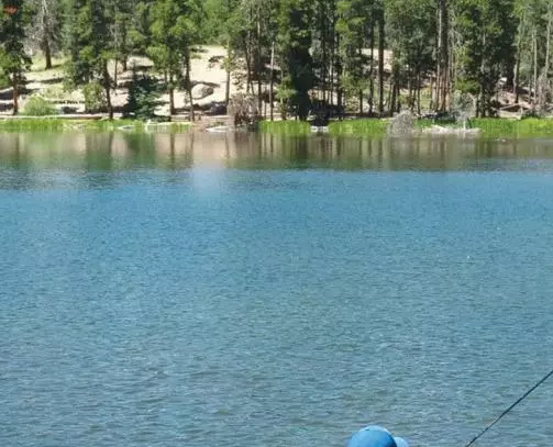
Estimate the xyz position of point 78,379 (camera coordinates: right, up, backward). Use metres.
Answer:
(-2.79, -2.21, -16.09)

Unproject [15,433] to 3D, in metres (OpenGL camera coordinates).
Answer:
(-3.08, -2.48, -13.41)

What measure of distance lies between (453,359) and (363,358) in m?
1.36

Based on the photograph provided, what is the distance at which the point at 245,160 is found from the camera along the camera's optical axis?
200ft

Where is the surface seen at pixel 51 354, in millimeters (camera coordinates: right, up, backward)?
(-3476, -2019, -17559)

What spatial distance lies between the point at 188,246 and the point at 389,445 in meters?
24.1

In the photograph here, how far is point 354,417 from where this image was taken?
1440cm

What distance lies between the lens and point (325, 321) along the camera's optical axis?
66.9 feet

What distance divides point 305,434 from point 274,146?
59.0 metres

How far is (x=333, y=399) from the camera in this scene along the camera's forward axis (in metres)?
15.3

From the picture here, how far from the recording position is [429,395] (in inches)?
613

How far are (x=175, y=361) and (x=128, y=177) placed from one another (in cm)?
3437

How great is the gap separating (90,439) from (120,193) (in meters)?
31.0

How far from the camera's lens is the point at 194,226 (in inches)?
1338

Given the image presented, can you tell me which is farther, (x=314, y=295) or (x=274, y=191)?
(x=274, y=191)

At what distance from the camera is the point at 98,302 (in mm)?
22028

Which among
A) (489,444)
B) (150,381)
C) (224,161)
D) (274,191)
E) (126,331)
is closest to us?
(489,444)

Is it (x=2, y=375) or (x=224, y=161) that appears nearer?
(x=2, y=375)

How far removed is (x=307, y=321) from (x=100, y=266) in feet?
26.0

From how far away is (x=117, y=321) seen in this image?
2024 cm

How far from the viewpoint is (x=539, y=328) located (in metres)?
20.0

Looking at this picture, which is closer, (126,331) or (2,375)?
(2,375)

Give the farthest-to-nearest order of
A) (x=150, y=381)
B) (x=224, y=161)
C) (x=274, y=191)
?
(x=224, y=161) → (x=274, y=191) → (x=150, y=381)
